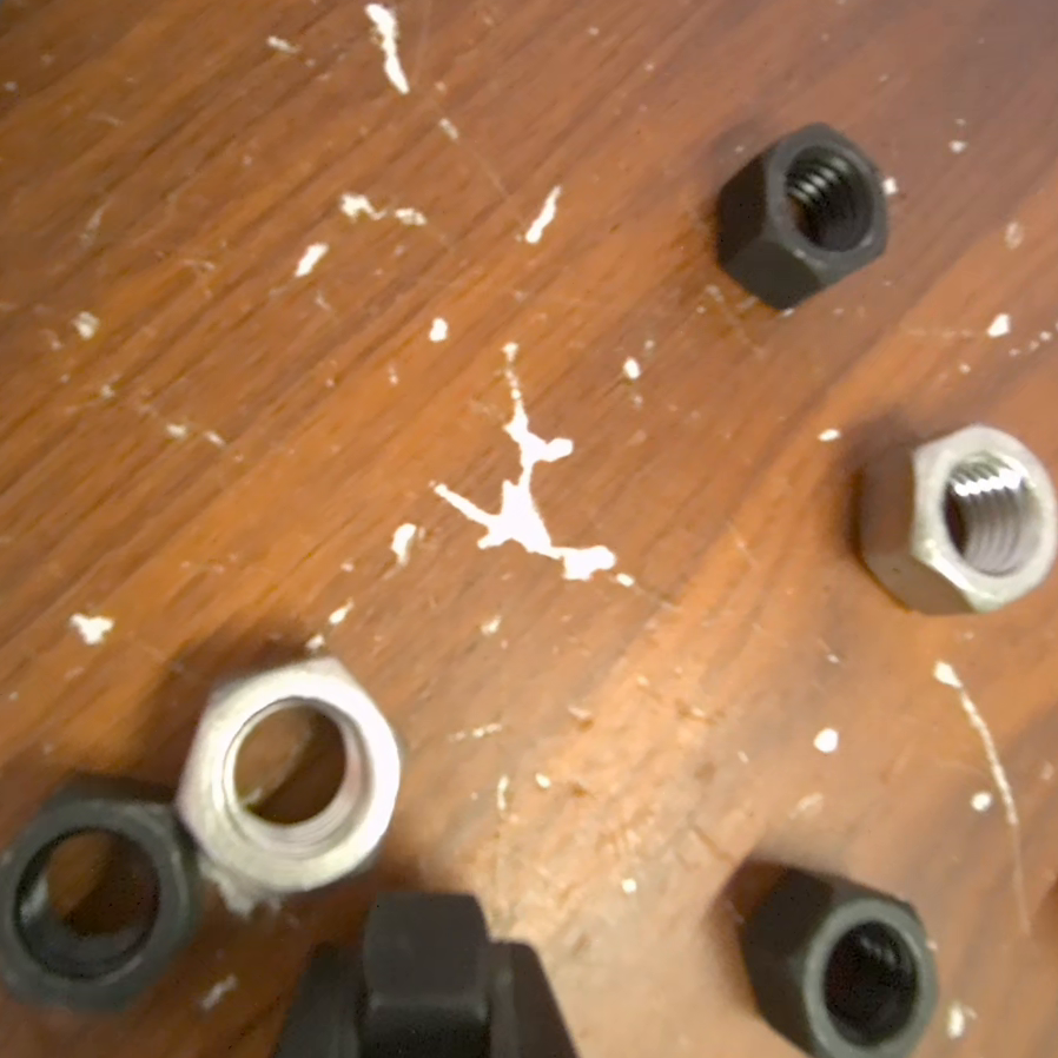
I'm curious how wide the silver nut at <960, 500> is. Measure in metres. roughly 0.028 meters
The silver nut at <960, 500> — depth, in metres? roughly 0.121 meters
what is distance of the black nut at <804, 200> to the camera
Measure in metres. roughly 0.120 meters
